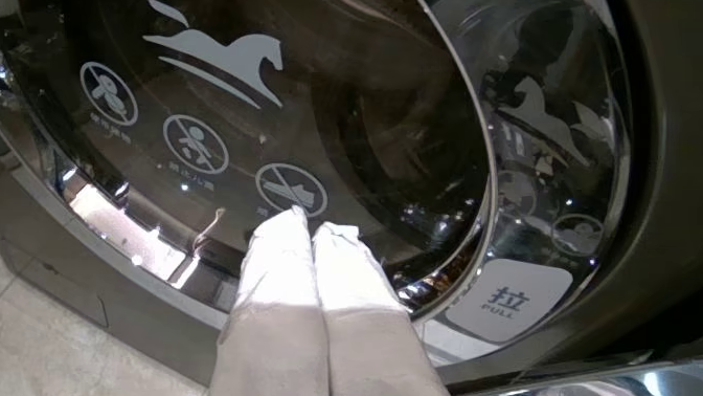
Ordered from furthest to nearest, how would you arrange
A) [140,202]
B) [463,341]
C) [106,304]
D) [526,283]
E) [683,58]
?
[106,304], [140,202], [463,341], [526,283], [683,58]

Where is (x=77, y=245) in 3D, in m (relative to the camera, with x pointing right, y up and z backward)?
(-0.322, -0.054, -0.769)

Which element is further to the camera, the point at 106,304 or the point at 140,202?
the point at 106,304

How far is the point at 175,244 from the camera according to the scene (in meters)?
0.61

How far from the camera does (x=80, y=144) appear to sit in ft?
1.86

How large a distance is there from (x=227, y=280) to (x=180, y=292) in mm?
48

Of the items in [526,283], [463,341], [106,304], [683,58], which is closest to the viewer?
[683,58]

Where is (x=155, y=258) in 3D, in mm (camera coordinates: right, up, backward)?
(-181, -55, -611)

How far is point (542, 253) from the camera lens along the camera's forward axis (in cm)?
41.6

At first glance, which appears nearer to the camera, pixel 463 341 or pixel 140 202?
pixel 463 341

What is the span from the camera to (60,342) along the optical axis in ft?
3.14

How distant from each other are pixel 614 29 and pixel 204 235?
1.238 feet

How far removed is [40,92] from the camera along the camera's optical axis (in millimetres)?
533

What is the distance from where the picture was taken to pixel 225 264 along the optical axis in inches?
23.94

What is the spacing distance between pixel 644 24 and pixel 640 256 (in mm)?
158

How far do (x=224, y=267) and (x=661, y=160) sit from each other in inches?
14.60

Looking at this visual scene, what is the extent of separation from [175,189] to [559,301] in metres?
0.31

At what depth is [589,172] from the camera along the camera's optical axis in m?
0.38

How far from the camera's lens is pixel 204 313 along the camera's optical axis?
650 millimetres

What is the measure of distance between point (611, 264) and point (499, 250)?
6.6 cm

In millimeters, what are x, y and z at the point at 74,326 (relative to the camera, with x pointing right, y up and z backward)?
(-420, -193, -978)

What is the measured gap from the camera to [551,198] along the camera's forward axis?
391 millimetres

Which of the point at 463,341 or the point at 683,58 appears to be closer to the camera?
the point at 683,58
